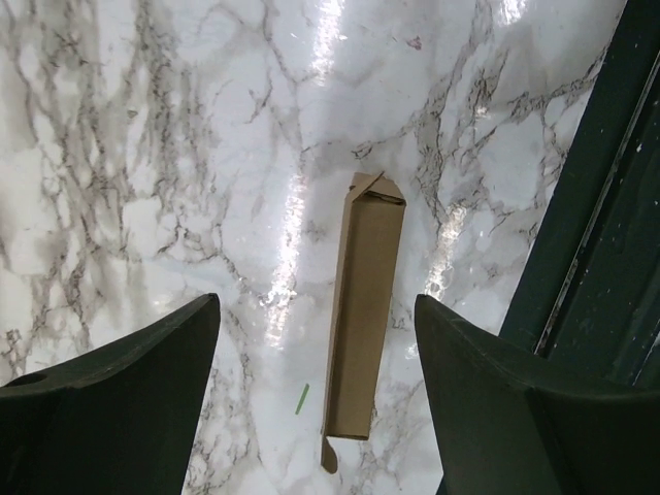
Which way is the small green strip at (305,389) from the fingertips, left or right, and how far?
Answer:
Left by 1.4 centimetres.
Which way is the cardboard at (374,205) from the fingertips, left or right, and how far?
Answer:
Right by 2.5 centimetres.
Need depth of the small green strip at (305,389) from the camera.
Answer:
30.5 centimetres.
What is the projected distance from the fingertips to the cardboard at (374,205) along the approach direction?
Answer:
5.0 centimetres.
